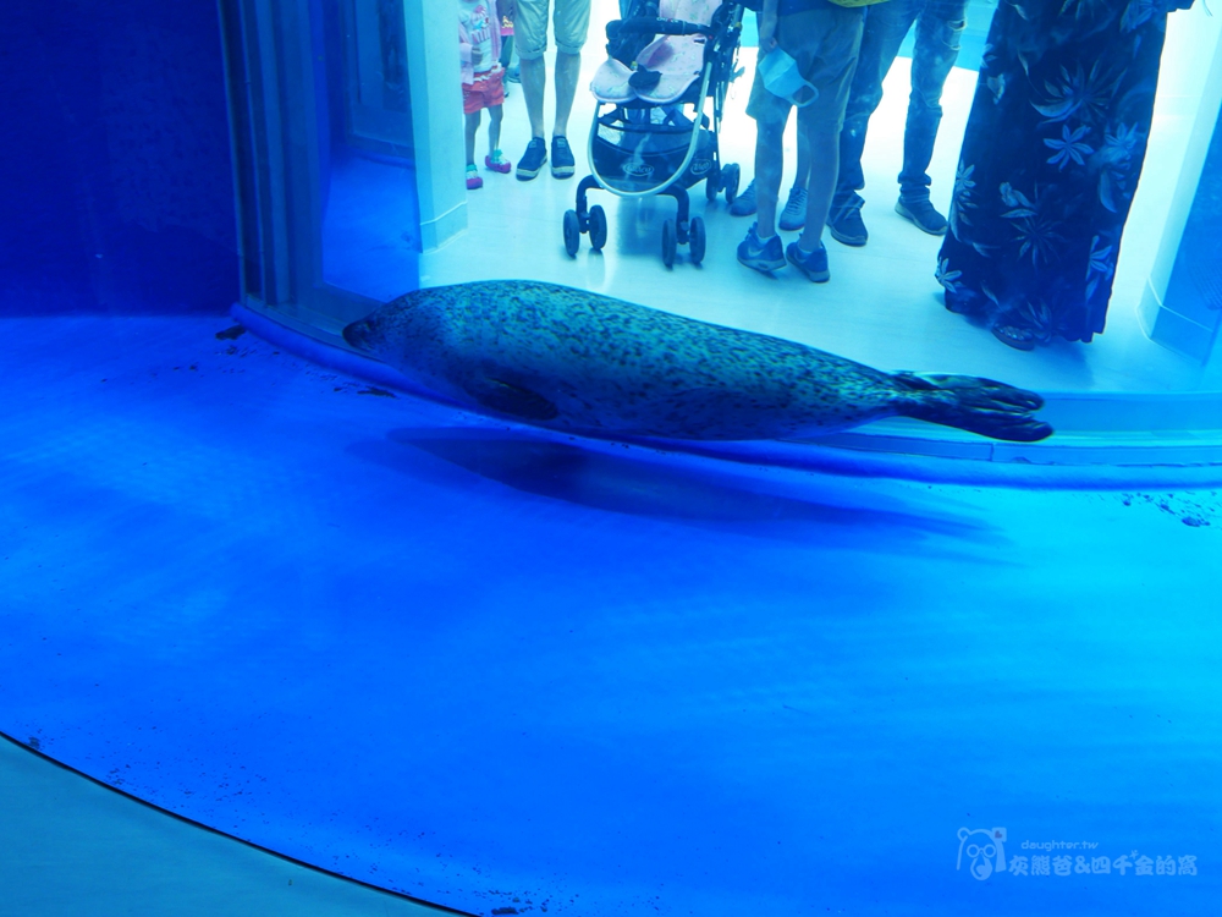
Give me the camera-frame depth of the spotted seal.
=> 1.64 m
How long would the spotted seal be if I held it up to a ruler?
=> 1.42 m
